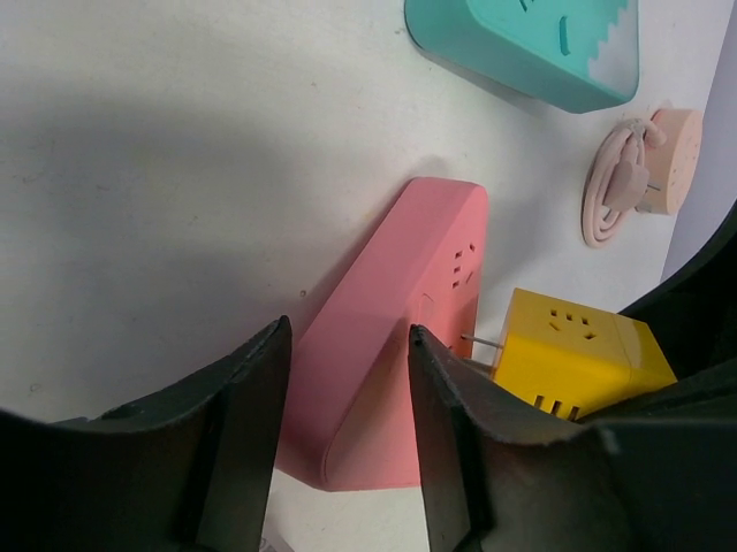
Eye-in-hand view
<question>Check: the spot at (579,236) nearer than 16 cm to camera?</question>
<answer>no</answer>
<question>Check whether the distance from the camera to the spot at (88,388) is below 20 cm.</question>
<answer>yes</answer>
<question>I'm trying to figure out how much farther back the spot at (449,282) is than the spot at (89,505). Any idea? (in centimeters) Digits only.</question>
<answer>13.3</answer>
<question>From where this photo was taken, how far away is the spot at (78,346)? (in centimeters) Digits only.</question>
<answer>12.3</answer>
